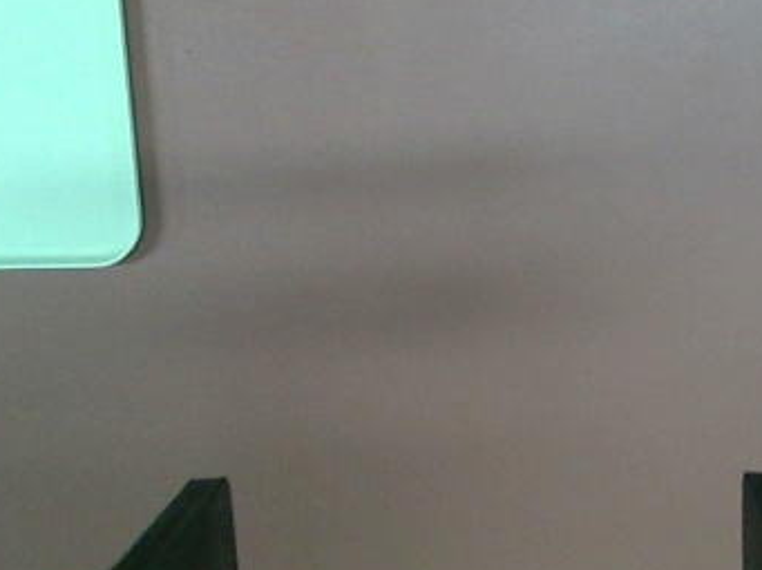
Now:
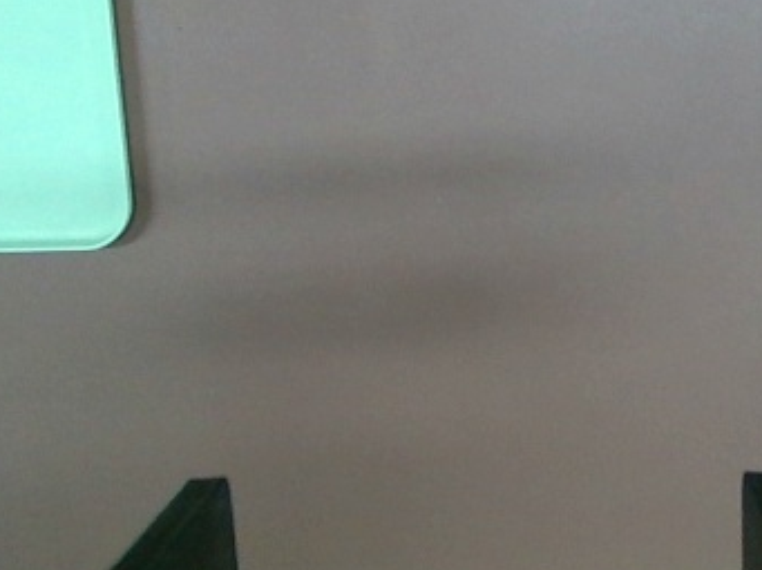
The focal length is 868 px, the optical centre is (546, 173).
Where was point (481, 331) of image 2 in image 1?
[482, 347]
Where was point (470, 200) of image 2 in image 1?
[472, 219]
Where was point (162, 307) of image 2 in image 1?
[169, 323]
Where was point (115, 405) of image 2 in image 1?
[122, 419]
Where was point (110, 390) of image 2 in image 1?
[118, 404]
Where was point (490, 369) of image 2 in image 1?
[490, 384]
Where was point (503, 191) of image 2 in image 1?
[504, 210]
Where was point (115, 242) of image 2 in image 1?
[124, 259]
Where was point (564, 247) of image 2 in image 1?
[563, 265]
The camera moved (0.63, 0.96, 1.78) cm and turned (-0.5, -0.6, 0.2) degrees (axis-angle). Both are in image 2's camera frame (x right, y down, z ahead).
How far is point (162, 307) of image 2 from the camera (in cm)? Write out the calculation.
Same point in image 1: (169, 323)
Lens distortion: small
Corrected for the turn = (169, 323) rotated by (0.5, 0.6, -0.2) degrees = (181, 316)
Shift in x = 181 - 162 = 19 px
Pixels from centre = 181 - 546 = -365 px
Depth = (focal length * move right - pixels from centre * move ahead) / shift = (868 * 0.63 - (-365) * 1.78) / 19 = (546.84 - (-649.7)) / 19 = 1196.54 / 19 = 63.0 cm
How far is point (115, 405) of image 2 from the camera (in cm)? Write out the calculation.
Same point in image 1: (122, 419)
Lens distortion: small
Corrected for the turn = (122, 419) rotated by (0.5, 0.6, -0.2) degrees = (135, 411)
Shift in x = 135 - 115 = 20 px
Pixels from centre = 135 - 546 = -411 px
Depth = (focal length * move right - pixels from centre * move ahead) / shift = (868 * 0.63 - (-411) * 1.78) / 20 = (546.84 - (-731.58)) / 20 = 1278.42 / 20 = 63.9 cm
